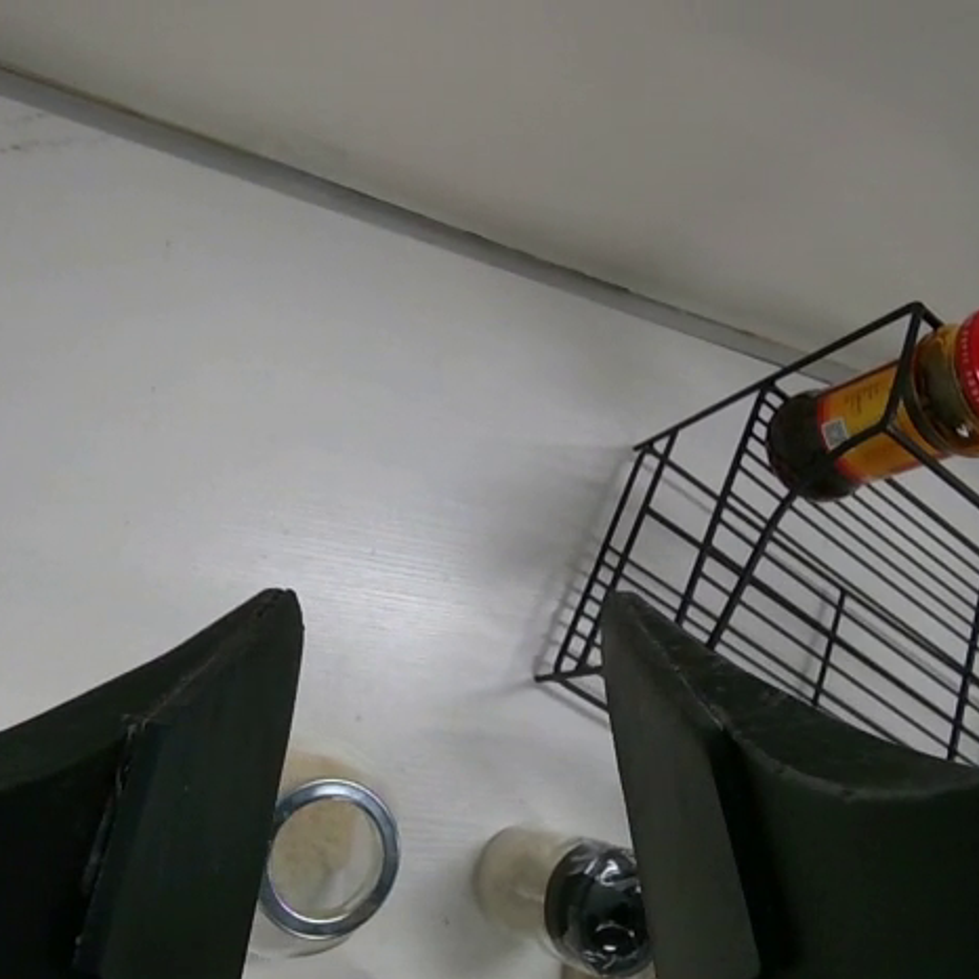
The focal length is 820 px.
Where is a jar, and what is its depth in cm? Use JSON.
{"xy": [564, 891], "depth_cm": 41.1}
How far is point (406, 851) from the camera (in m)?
0.481
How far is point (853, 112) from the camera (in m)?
0.482
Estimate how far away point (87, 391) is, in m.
0.464
